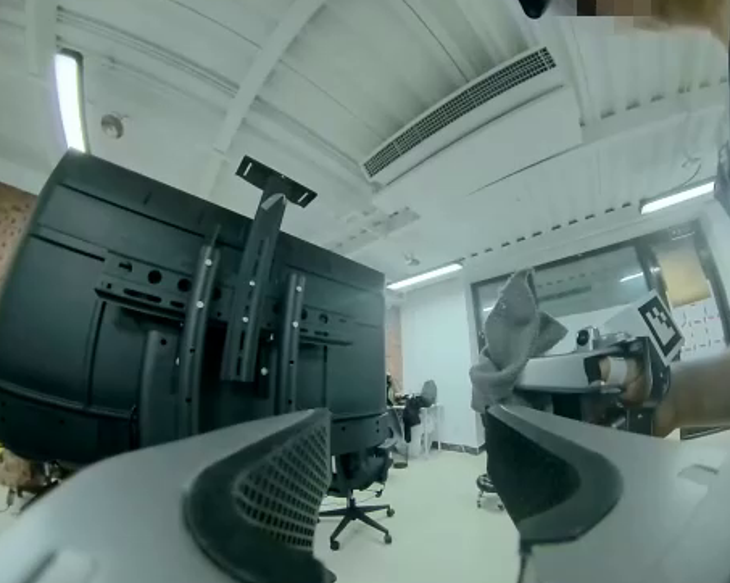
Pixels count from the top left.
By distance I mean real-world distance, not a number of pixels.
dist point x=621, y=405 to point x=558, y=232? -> ~140.8 inches
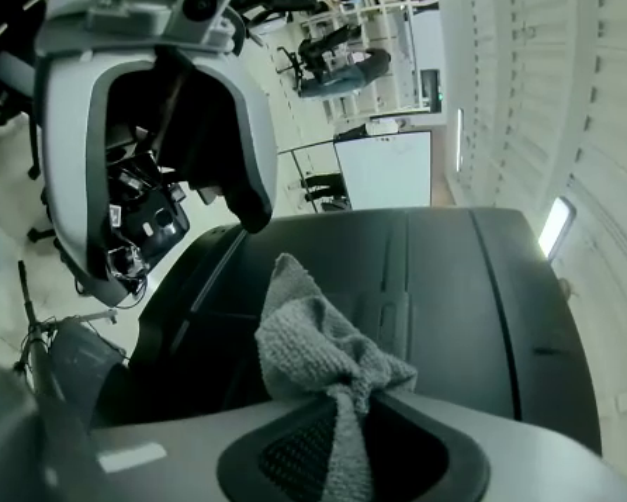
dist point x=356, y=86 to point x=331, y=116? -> ~56.7 inches
